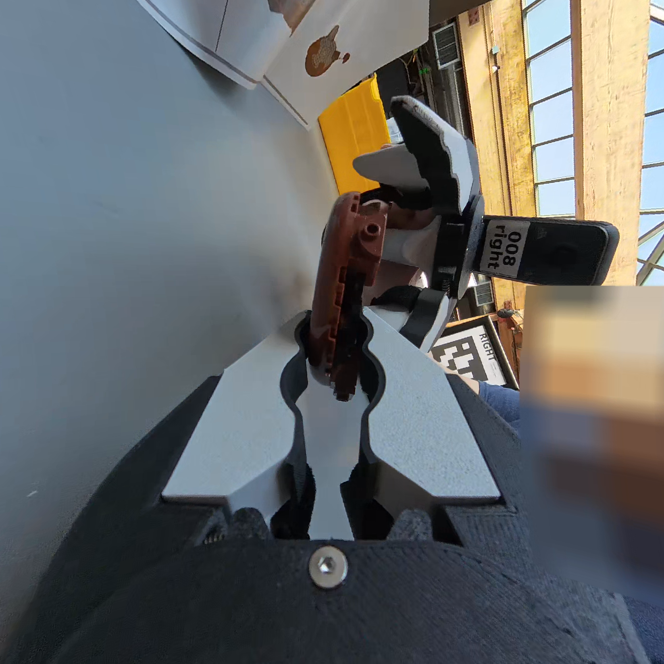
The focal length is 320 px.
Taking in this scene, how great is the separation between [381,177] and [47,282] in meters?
0.164

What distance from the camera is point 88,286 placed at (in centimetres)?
10.3

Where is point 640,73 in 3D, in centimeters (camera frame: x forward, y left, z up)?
(329.4, -312.9, 261.5)

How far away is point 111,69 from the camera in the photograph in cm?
13.4

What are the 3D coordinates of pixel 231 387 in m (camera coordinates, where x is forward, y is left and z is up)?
(0.091, 0.028, -0.016)

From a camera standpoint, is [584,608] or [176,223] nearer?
[584,608]

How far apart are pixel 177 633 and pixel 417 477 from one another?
0.046m

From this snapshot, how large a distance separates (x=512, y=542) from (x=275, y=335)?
85 millimetres

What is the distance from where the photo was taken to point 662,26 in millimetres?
4692

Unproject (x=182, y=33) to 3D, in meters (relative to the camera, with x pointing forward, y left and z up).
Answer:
(0.186, 0.082, 0.165)

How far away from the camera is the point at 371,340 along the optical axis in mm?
110

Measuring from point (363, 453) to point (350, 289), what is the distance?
0.057 metres

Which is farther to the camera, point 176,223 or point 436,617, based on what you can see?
point 176,223

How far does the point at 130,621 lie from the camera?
4.4 centimetres

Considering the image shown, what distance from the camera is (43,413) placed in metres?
0.084

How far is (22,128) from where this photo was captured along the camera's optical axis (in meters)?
0.096

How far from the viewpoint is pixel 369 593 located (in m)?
0.046

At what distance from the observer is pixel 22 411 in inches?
3.14

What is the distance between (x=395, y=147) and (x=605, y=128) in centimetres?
496.8

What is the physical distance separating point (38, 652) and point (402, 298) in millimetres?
210
